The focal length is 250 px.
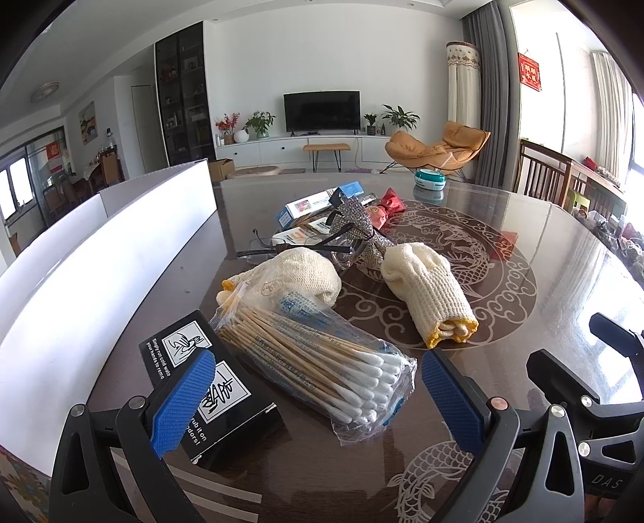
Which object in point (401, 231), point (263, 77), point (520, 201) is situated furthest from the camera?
point (263, 77)

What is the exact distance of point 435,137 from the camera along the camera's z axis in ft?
7.729

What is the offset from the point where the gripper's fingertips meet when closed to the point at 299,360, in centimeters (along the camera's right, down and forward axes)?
(-0.9, 1.6, 1.8)

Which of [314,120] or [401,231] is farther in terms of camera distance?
[314,120]

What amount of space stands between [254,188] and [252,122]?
106.91 inches

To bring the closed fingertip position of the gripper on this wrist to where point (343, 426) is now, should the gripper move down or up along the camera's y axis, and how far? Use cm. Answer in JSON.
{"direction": "down", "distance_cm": 5.0}

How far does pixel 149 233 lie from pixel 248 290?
16.4 cm

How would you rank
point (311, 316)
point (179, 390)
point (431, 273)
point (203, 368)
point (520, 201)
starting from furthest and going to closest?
1. point (520, 201)
2. point (431, 273)
3. point (311, 316)
4. point (203, 368)
5. point (179, 390)

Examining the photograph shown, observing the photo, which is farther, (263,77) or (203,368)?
(263,77)

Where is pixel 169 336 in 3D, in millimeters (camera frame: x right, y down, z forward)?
(-108, 42, 158)

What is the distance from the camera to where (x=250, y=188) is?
1.658 feet

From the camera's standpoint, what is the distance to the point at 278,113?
246.4 centimetres

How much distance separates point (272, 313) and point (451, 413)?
13.4 cm

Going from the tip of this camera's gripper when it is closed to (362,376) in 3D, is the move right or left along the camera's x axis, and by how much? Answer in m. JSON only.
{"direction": "right", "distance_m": 0.027}

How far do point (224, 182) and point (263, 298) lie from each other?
51.6 centimetres

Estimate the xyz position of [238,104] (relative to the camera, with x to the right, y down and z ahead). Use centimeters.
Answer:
(-94.8, -217.2, 241.0)

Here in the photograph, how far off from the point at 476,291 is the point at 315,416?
191 millimetres

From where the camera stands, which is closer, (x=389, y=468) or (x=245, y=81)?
(x=389, y=468)

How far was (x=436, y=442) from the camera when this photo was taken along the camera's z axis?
0.356 feet

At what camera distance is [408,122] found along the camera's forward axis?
7.423 feet

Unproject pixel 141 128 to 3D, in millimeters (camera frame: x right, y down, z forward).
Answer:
(-3084, -2675, 2967)

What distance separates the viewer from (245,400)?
0.122 metres

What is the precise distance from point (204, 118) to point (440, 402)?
3491 mm

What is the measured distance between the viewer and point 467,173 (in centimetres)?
225.9

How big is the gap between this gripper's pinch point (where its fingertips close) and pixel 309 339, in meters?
0.024

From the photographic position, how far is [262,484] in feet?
0.317

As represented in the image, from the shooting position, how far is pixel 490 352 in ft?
0.500
